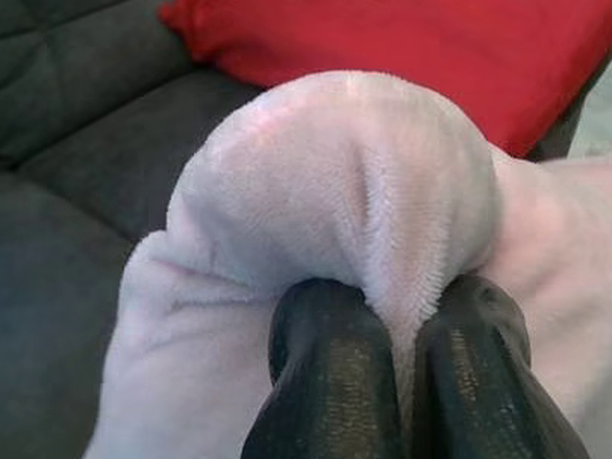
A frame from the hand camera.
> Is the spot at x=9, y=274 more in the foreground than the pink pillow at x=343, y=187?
No.
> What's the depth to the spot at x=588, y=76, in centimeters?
The spot at x=588, y=76 sits about 76.1 cm away.
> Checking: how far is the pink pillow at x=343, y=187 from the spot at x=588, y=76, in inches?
The distance is about 30.9 in.
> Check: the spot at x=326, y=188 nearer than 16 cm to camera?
Yes.
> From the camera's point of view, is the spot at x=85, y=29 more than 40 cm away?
Yes.
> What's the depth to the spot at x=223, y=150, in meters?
0.095 m.
